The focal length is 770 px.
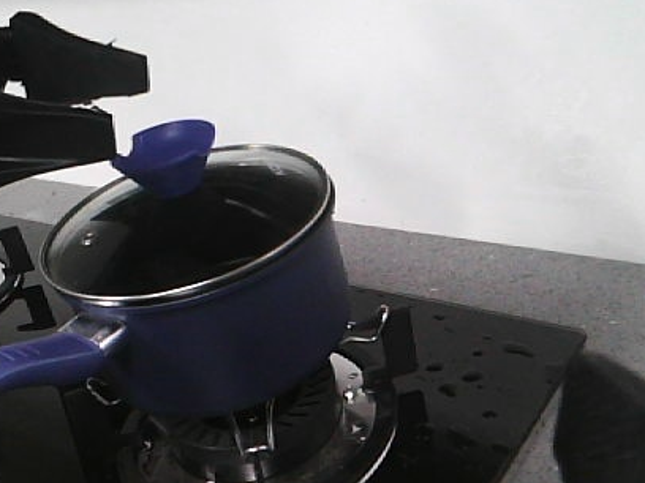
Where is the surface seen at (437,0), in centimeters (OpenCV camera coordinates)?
(8.7, -18.2, 58.3)

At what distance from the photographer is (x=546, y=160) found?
60.1cm

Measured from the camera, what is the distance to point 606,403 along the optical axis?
9.5cm

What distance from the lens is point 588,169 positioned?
586mm

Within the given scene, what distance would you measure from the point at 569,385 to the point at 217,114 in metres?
0.71

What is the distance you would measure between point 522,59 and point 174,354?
339 millimetres

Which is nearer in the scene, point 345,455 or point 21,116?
point 21,116

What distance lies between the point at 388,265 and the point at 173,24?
0.33 m

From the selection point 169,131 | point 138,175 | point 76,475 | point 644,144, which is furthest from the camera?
point 644,144

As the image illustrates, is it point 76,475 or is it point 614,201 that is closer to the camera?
point 76,475

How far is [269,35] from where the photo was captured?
694 mm

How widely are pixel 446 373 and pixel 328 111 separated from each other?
0.935 ft

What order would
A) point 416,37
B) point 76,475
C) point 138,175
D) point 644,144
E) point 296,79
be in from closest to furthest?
point 138,175, point 76,475, point 644,144, point 416,37, point 296,79

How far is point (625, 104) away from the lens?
0.55 m

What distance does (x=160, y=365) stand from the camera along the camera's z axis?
1.316 ft

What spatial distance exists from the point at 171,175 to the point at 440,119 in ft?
0.96

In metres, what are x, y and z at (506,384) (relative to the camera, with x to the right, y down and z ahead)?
(0.115, 0.089, 0.498)

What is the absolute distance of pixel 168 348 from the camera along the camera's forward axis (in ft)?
1.29

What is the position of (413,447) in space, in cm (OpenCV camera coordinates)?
(5.3, 12.0, 46.3)

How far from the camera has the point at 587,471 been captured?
9.9 centimetres

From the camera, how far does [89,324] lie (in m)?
0.39

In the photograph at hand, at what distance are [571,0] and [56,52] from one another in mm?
342

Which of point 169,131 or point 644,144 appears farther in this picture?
point 644,144
